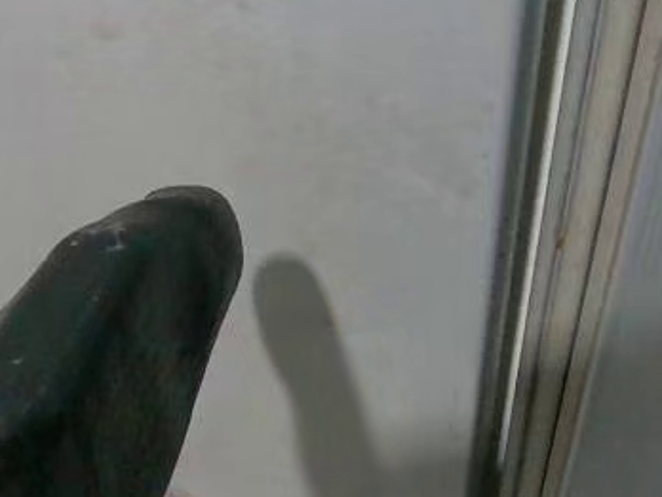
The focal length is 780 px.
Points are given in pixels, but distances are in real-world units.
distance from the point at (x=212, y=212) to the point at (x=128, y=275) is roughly 2.5 cm
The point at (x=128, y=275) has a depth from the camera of 7.8 cm.
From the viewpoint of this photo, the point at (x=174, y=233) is 8.9 cm away.
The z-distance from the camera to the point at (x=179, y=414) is 8.6 cm.
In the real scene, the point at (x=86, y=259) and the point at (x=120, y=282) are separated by 0.6 cm, point to point.
